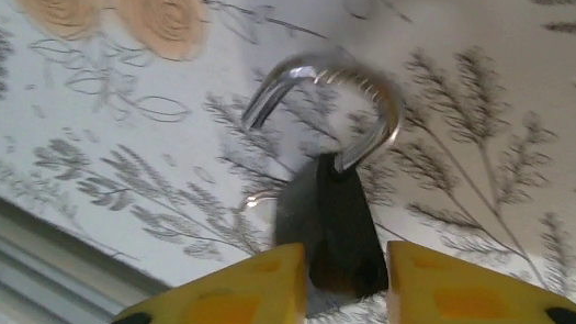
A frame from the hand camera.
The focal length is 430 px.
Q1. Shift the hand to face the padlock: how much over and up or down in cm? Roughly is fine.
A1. left: 1, up: 1

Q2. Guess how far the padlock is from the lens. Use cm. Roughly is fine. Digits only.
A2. 10

